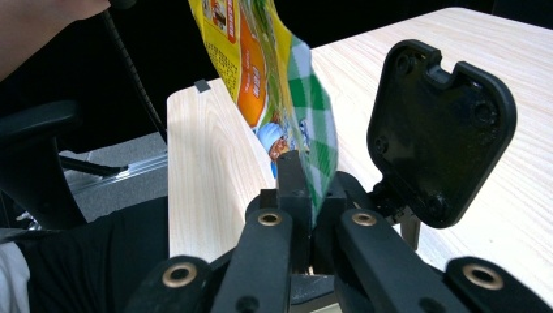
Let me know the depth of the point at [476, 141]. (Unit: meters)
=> 0.105m
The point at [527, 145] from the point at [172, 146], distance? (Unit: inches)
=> 15.8in
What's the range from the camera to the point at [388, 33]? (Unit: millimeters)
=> 528mm
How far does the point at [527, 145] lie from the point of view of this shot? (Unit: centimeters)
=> 27.5cm
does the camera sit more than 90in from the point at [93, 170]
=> No
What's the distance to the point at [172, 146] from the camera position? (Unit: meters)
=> 0.386m
